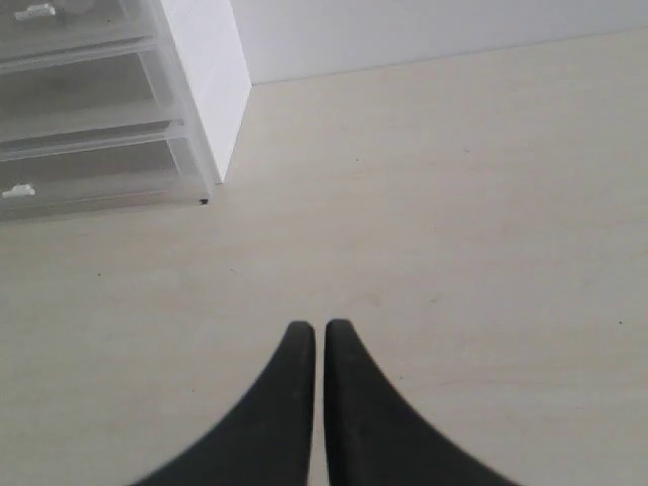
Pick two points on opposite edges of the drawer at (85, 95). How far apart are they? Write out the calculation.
Real span ≈ 6.8 cm
Opposite edges: (80, 53), (90, 129)
Span in the image = sqrt((90 - 80)^2 + (129 - 53)^2) = 77 px
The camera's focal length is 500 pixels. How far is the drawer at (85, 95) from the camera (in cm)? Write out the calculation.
Depth = focal length * real span / span in the image = 500 * 6.8 / 77 = 44.2 cm
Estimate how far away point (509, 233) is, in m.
0.390
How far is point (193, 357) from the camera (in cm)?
34.0
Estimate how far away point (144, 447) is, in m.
0.294
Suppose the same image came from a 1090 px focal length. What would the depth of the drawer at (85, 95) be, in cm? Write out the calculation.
Depth = focal length * real span / span in the image = 1090 * 6.8 / 77 = 96.3 cm
